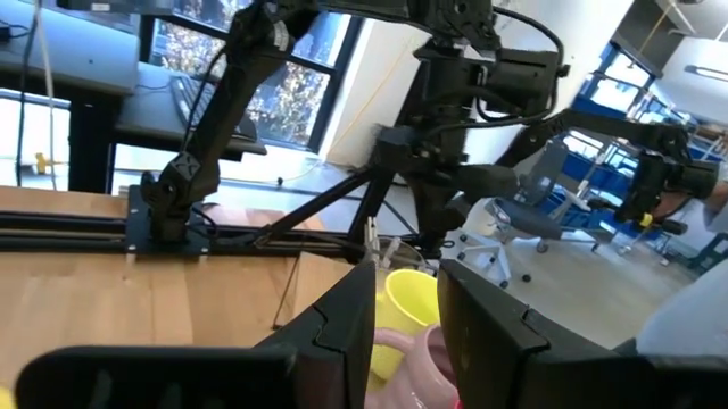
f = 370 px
tool tip to the mug near x=421, y=387 along axis: 0.106 metres
L/R offset to the mug near x=421, y=387: right by 0.028 metres
